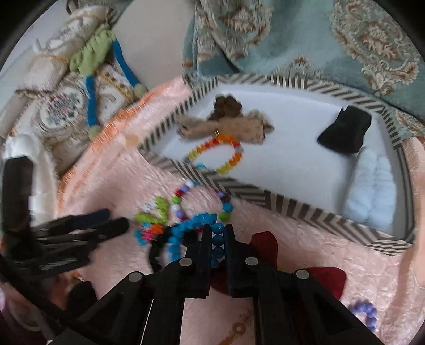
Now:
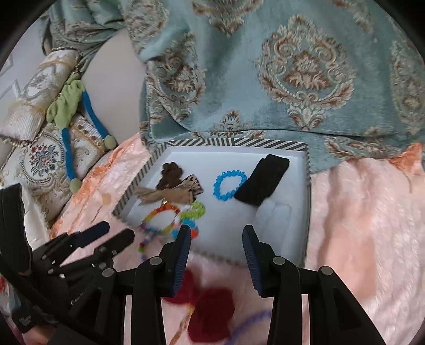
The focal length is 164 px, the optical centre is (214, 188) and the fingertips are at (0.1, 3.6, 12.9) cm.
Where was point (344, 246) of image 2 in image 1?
out of view
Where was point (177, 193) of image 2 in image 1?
[240, 125]
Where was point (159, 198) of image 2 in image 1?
[210, 133]
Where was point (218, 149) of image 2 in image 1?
[286, 91]
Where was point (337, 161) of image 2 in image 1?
[411, 134]
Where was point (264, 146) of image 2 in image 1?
[341, 97]
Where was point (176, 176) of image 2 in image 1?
[235, 109]
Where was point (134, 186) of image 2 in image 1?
[174, 119]
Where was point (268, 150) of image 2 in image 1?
[346, 102]
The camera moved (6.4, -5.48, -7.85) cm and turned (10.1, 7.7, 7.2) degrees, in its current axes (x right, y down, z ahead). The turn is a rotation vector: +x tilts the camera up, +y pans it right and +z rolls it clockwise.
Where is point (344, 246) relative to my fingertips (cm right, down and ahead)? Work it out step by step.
Same point in image 1: out of view, so can't triangulate
Depth ≈ 15.1 cm
Right of the camera ≈ 16.7 cm
Down from the camera ≈ 7.4 cm
From the fingertips = (right, down, depth) − fingertips = (16.7, 7.4, 15.1) − (0.1, 3.6, 12.9) = (16.6, 3.8, 2.2) cm
Between the fingers? no
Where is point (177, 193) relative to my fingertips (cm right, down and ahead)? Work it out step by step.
Same point in image 1: (240, 125)
Lens distortion: too large to triangulate
Depth ≈ 27.9 cm
Right of the camera = (x − centre x) × depth / focal length = (177 − 214) × 27.9 / 164 = -6.3 cm
Down from the camera = (y − centre y) × depth / focal length = (193 − 188) × 27.9 / 164 = 0.9 cm
From the fingertips = (right, down, depth) − fingertips = (-6.3, 0.9, 27.9) − (0.1, 3.6, 12.9) = (-6.4, -2.7, 15.0) cm
Between the fingers? no
